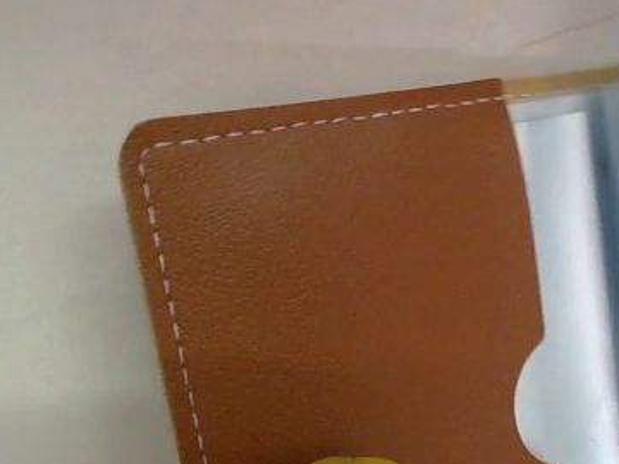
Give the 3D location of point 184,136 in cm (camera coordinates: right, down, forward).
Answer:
(-1.6, -1.2, 8.6)

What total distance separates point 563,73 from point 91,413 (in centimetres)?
9.6

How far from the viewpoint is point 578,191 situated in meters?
0.100

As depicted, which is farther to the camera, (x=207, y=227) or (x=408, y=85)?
(x=408, y=85)

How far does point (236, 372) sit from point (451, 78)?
5.9 centimetres

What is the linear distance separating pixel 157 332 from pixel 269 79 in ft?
0.144

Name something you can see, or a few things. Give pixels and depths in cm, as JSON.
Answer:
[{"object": "silvery strip", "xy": [575, 260], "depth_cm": 10.0}, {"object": "card holder", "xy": [343, 294], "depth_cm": 9.2}]

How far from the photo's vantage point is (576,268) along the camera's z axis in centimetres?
10.0

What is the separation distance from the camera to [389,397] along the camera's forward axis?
95mm

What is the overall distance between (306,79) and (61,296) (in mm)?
51

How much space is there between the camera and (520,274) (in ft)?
0.323

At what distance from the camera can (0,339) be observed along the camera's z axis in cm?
10.7

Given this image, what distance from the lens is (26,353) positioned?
10.8cm

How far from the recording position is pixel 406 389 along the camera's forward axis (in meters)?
0.096

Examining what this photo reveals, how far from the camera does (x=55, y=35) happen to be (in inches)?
4.05

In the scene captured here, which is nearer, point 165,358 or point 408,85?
point 165,358

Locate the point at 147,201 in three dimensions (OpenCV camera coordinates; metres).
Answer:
(-0.020, -0.004, 0.085)
